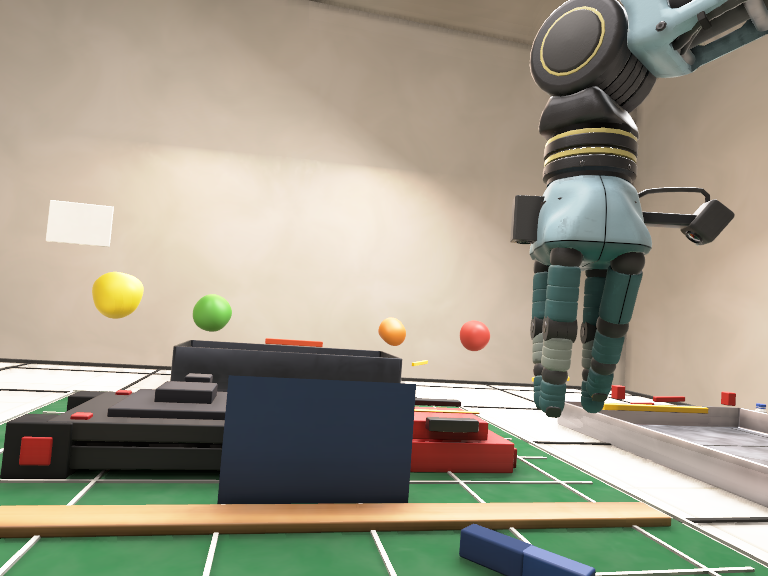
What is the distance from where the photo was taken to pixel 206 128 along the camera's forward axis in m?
2.342

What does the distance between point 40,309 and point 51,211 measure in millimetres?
1182

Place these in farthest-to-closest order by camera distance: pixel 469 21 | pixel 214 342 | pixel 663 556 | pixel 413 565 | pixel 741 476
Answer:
pixel 469 21, pixel 214 342, pixel 741 476, pixel 663 556, pixel 413 565

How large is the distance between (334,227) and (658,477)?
6.447ft

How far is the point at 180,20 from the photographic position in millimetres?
2337

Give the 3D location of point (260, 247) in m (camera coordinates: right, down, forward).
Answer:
(-0.572, -0.188, 2.372)

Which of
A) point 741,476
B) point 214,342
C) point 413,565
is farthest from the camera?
point 214,342

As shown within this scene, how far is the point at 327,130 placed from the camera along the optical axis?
2462mm

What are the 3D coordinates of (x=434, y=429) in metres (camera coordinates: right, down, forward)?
(0.057, 0.159, 0.576)

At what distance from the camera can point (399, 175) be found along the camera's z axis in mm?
2531

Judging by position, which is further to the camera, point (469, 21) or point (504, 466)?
point (469, 21)

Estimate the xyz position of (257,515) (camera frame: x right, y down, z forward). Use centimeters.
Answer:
(-10.0, 18.0, 40.4)

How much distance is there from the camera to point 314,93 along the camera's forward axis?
2.456 metres

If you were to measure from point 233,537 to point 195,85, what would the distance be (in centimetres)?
237.1

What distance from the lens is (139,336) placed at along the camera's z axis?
2.244 meters

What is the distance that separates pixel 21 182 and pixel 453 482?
2377 millimetres

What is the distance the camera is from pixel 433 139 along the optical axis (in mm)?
2577

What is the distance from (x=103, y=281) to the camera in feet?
4.477

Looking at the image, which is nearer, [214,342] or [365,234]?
[214,342]

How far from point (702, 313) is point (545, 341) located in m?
2.374

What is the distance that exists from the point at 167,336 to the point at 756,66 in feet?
9.051

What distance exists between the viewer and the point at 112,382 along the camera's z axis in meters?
1.078

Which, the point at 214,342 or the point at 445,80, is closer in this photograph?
the point at 214,342
